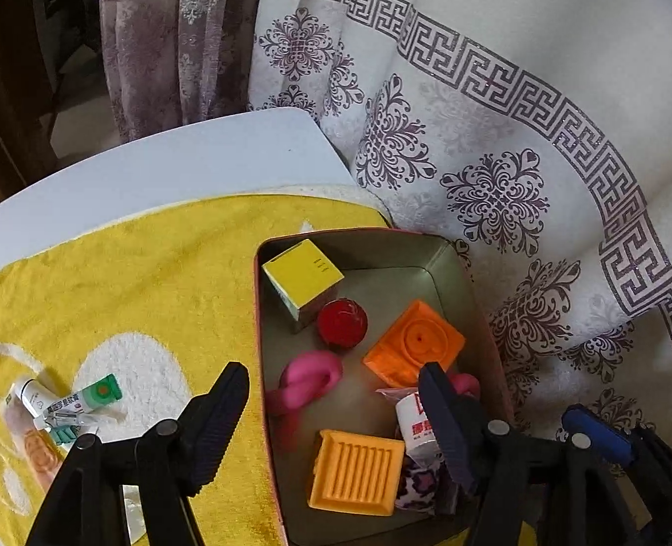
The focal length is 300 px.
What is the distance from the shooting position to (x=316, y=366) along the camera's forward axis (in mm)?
211

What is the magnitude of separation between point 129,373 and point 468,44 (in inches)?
15.18

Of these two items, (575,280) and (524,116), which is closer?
(575,280)

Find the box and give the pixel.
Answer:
(304, 275)

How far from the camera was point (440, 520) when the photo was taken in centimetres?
17.3

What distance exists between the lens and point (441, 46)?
18.3cm

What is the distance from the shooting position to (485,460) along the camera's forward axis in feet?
0.207

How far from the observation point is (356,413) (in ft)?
0.745

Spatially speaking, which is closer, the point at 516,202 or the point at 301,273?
the point at 301,273

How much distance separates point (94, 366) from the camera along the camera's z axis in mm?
200

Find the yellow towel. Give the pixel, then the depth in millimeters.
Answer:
(141, 285), 247 millimeters

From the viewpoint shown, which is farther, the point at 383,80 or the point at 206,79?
the point at 206,79

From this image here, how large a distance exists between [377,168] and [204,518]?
0.375 meters

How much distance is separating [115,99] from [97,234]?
0.349 meters

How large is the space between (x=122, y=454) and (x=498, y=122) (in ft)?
1.042

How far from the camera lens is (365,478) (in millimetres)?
157

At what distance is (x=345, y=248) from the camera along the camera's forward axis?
266 millimetres

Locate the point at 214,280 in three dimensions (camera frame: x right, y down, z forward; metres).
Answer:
(-0.113, 0.006, 0.265)

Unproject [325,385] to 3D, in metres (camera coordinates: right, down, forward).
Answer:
(-0.008, 0.083, 0.214)
